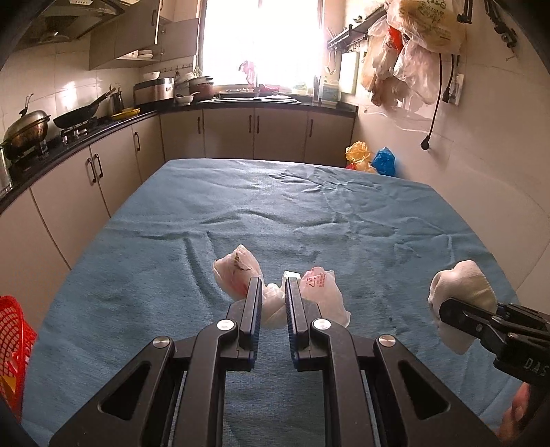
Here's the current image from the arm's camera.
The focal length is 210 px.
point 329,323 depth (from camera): 79 mm
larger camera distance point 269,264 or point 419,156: point 419,156
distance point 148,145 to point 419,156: 1568 mm
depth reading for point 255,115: 1305 mm
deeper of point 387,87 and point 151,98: point 151,98
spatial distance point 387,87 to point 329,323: 1138 mm
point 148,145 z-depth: 1197 mm
